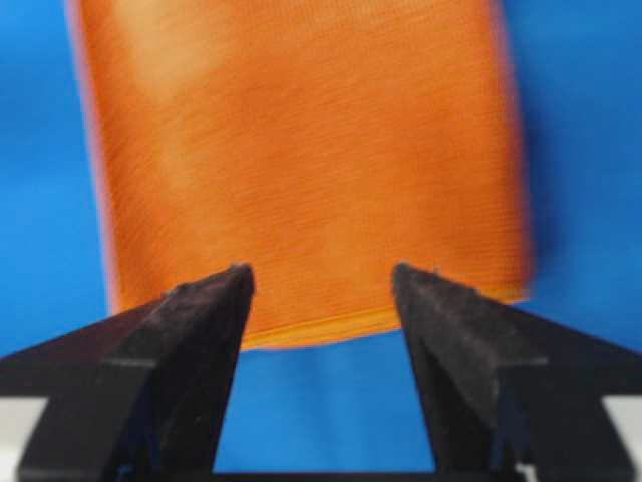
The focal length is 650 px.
How far off is the point at <581, 215> from whoever took this picture? [centimeters] 21.1cm
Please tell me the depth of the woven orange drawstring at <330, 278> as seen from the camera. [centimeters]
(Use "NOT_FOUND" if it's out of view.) NOT_FOUND
Find the towel. Give the pixel, then the depth in centimeters. (Use "NOT_FOUND" if it's out of view.) <302, 151>, 22.6cm
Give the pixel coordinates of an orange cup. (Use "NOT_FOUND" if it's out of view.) NOT_FOUND
